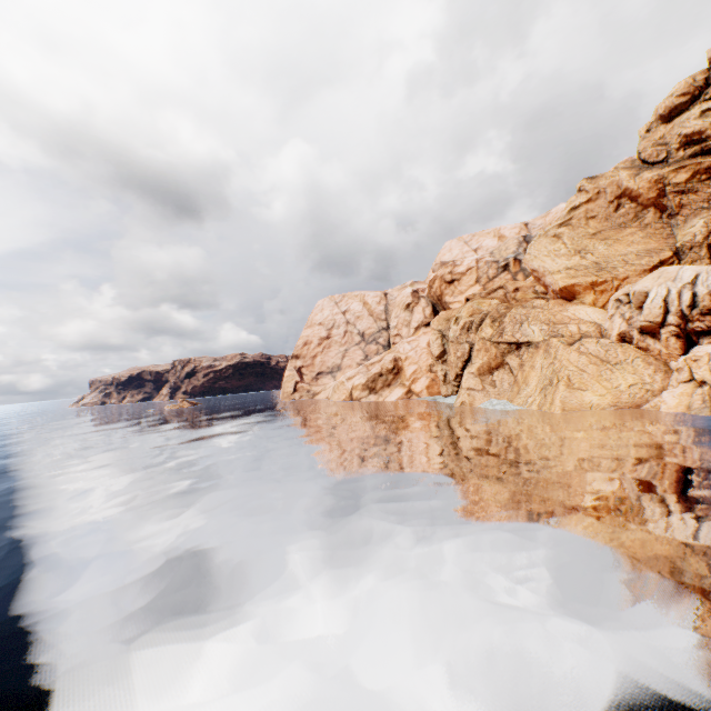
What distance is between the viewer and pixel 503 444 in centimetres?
2492

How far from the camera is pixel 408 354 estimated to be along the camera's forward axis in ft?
220

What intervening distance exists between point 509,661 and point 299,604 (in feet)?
17.6

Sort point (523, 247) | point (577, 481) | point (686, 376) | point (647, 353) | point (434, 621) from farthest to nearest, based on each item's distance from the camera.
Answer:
point (523, 247) > point (647, 353) > point (686, 376) > point (577, 481) > point (434, 621)

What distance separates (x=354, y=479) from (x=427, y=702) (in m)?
13.7

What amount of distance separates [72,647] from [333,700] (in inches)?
278

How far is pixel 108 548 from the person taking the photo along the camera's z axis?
14305mm

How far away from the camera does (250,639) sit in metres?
8.73

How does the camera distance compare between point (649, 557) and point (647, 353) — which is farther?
point (647, 353)

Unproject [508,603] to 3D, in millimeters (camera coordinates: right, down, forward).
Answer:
(3924, 6379, 9133)

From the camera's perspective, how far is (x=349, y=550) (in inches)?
492

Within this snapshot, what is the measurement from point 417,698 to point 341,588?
3929 millimetres

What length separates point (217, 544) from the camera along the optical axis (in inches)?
545

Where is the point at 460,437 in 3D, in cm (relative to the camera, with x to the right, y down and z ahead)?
(847, 659, 2869)

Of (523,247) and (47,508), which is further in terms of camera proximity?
(523,247)

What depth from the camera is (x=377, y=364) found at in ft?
235

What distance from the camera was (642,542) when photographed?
11289mm

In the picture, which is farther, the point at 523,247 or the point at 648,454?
the point at 523,247

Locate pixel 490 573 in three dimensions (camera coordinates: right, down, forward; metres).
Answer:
(3.97, 6.41, 10.45)

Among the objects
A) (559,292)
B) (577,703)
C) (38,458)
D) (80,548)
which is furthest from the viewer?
(559,292)

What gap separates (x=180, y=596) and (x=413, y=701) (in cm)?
759

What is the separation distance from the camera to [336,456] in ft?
85.8

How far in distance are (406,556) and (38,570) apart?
13.4 meters
